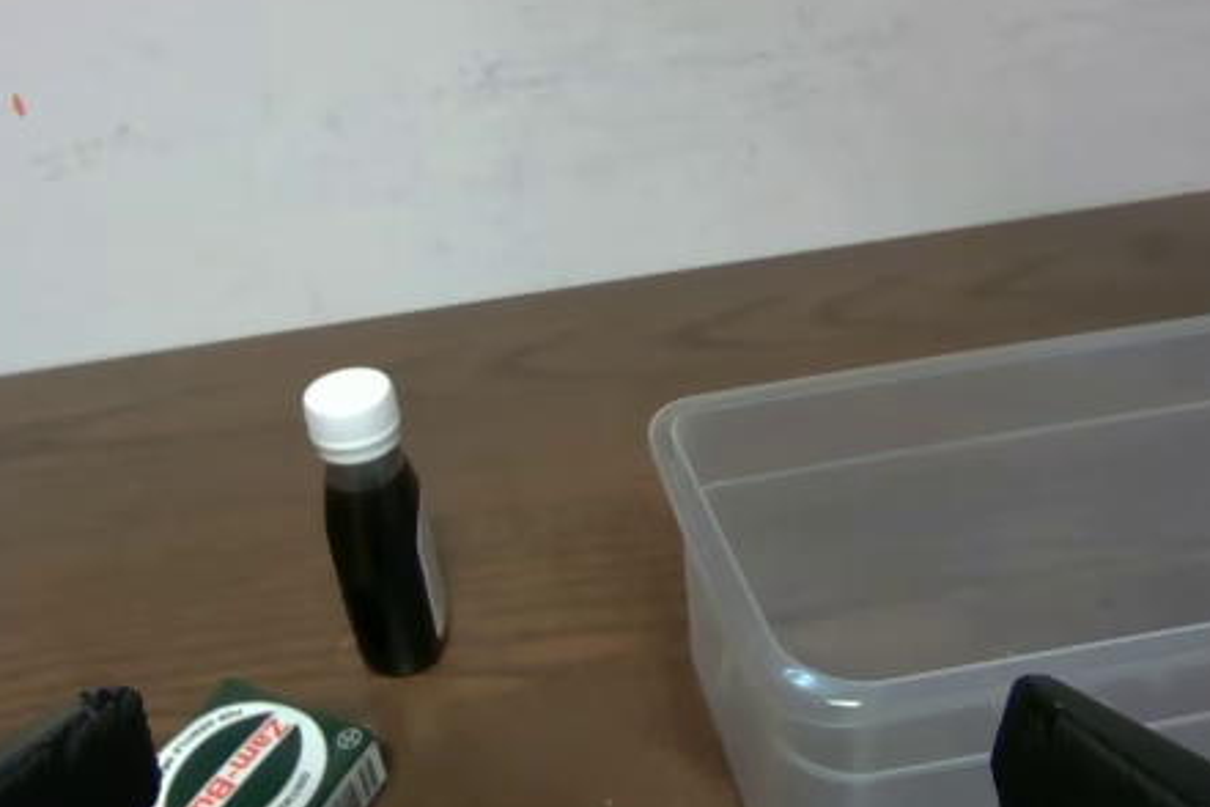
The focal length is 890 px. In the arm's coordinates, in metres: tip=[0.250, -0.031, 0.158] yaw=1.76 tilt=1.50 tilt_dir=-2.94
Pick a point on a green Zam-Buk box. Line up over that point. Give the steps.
Green Zam-Buk box: pixel (275, 772)
Spot straight below the gripper: below the image
Offset right in the image ≈ -0.098 m
Offset up in the image ≈ 0.119 m
Image right, in the arm's axes = (cos(yaw), sin(yaw)) = (cos(1.76), sin(1.76)) = (-0.188, 0.982)
Image up, in the arm's axes = (-sin(yaw), cos(yaw)) = (-0.982, -0.188)
Move = offset right × image right + offset up × image up = -0.098 × (-0.188, 0.982) + 0.119 × (-0.982, -0.188) = (-0.098, -0.119) m
Target = tip + move = (0.250, -0.031) + (-0.098, -0.119) = (0.152, -0.150) m
Distance to move = √((-0.098)² + (-0.119)²) = 0.154 m
Lined up before the move (within 0.02 m)? 0.154 ≥ 0.02, so no
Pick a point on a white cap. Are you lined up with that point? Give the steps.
White cap: pixel (347, 399)
Spot straight below the gripper: below the image
Offset right in the image ≈ -0.074 m
Offset up in the image ≈ 0.194 m
Image right, in the arm's axes = (cos(yaw), sin(yaw)) = (cos(1.76), sin(1.76)) = (-0.188, 0.982)
Image up, in the arm's axes = (-sin(yaw), cos(yaw)) = (-0.982, -0.188)
Move = offset right × image right + offset up × image up = -0.074 × (-0.188, 0.982) + 0.194 × (-0.982, -0.188) = (-0.177, -0.109) m
Target = tip + move = (0.250, -0.031) + (-0.177, -0.109) = (0.073, -0.140) m
Distance to move = √((-0.177)² + (-0.109)²) = 0.208 m
Lined up (within 0.02 m)? 0.208 ≥ 0.02, so no
